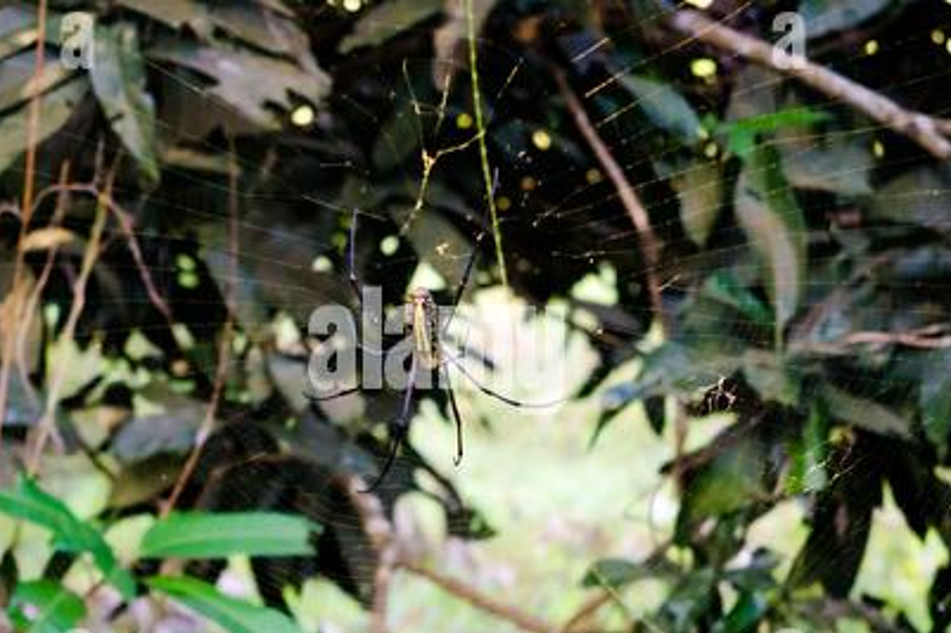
Looking through the camera, the spider at (420,359) is about 1.08 m away.
